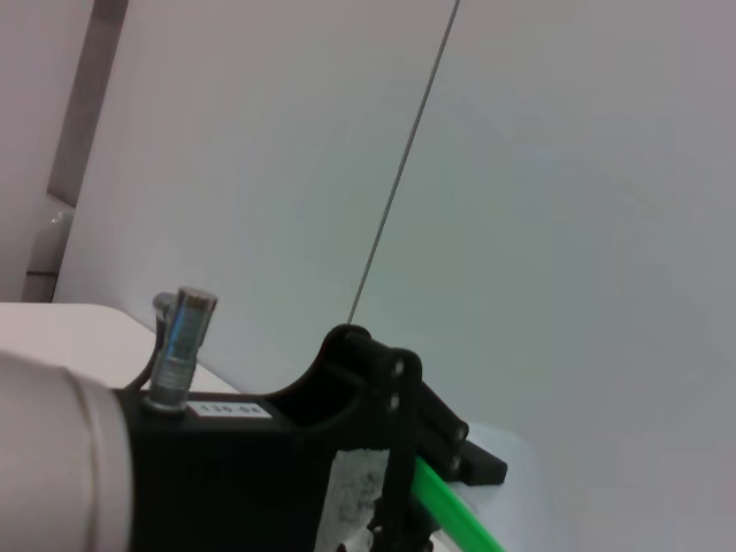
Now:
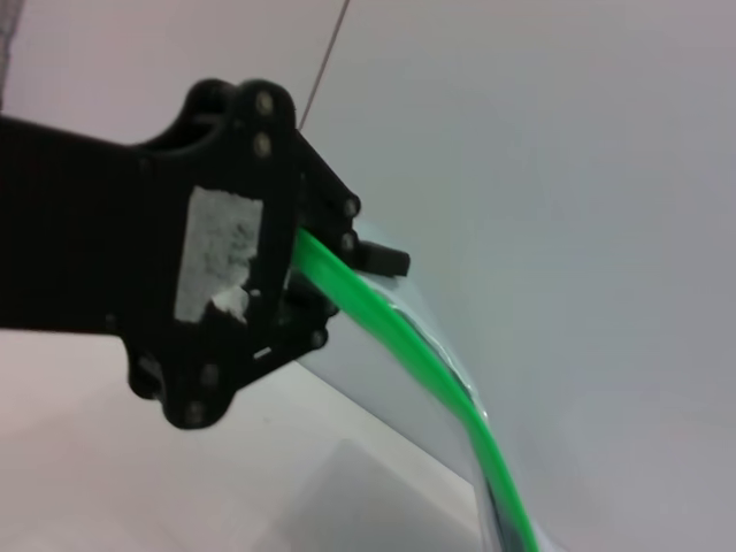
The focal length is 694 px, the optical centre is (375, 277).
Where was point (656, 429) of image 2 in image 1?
out of view
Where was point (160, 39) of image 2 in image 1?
[232, 173]
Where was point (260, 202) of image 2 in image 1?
[387, 451]
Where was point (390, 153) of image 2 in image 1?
[460, 280]
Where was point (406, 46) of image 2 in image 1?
[470, 178]
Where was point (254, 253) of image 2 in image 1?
[379, 495]
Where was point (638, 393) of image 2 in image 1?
out of view
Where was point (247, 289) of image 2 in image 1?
[372, 527]
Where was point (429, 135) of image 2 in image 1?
[499, 262]
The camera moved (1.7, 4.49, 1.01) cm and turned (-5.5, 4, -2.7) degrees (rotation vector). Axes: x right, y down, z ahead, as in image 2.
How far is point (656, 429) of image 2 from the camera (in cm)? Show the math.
Same point in image 1: out of view, so can't triangulate
Depth by eye ≈ 41.8 cm
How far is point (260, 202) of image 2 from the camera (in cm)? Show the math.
Same point in image 1: (387, 451)
Lens distortion: small
With the camera's turn undone = (387, 451) rotated by (5.5, -4, 2.7) degrees = (332, 381)
Parallax in y = 381 - 202 = 179 px
Pixels from centre = 381 - 277 = 104 px
Depth = (focal length × move down - pixels from centre × move ahead) / parallax = (694 × 4.49 - 104 × 1.01) / 179 = (3116.06 - 105.04) / 179 = 3011.02 / 179 = 16.8 cm
